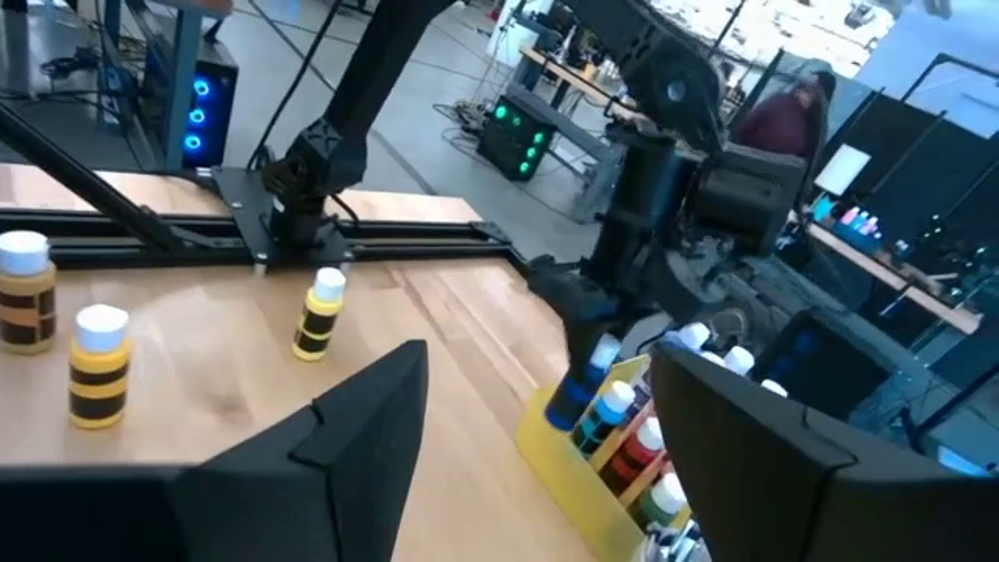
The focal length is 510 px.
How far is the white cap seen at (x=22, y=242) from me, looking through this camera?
Around 0.362 m
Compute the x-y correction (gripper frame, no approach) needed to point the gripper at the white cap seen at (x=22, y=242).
Left by 0.353 m, then down by 0.049 m
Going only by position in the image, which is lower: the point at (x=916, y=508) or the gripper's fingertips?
The point at (x=916, y=508)
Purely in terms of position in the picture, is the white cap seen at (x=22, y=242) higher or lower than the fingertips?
Higher
